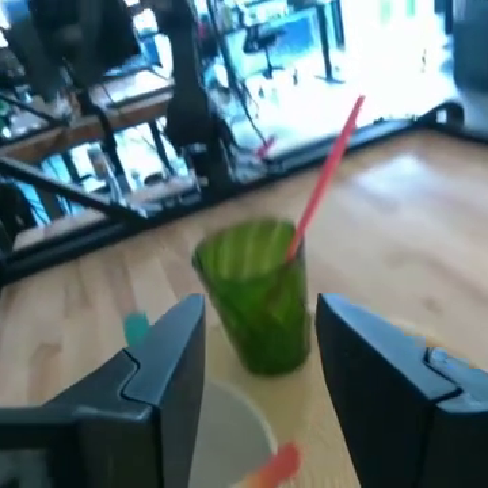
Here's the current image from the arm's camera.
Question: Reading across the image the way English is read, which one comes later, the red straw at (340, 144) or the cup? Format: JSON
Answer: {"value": "the red straw"}

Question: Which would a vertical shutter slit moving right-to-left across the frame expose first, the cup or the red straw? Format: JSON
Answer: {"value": "the red straw"}

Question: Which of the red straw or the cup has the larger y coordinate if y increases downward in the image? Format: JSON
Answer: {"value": "the cup"}

